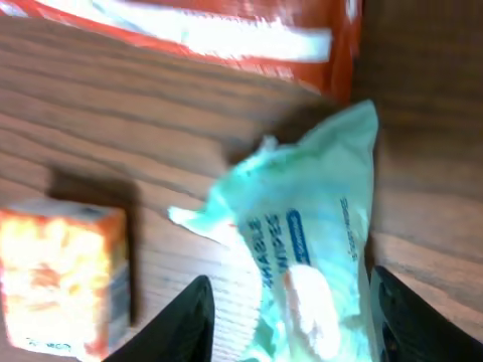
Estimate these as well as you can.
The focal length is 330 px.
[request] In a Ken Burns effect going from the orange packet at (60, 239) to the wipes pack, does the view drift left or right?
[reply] Right
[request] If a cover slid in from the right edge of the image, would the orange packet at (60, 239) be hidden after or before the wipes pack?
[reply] After
